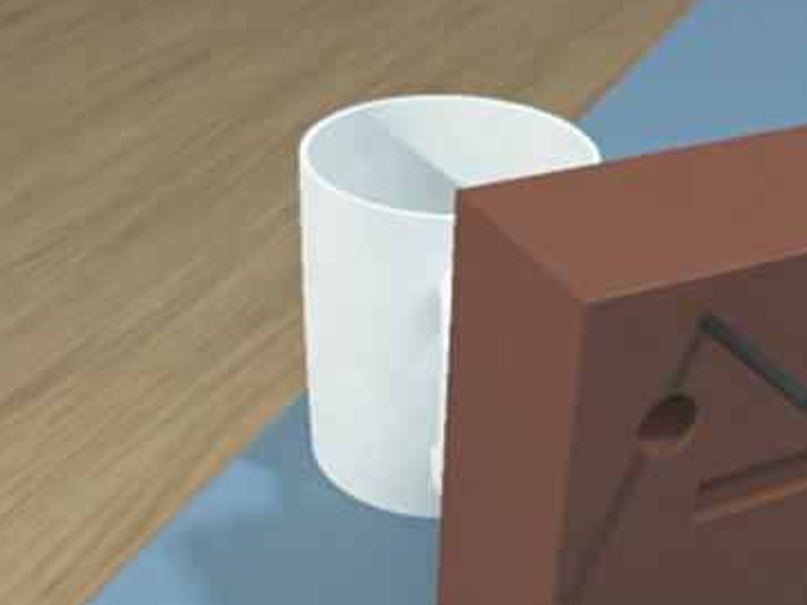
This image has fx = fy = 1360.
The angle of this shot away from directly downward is 60°.
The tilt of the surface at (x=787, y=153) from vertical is 90°.
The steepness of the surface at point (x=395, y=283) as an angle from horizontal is 90°.
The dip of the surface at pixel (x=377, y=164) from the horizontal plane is 90°.
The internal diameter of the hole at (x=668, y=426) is 0.7 inches.
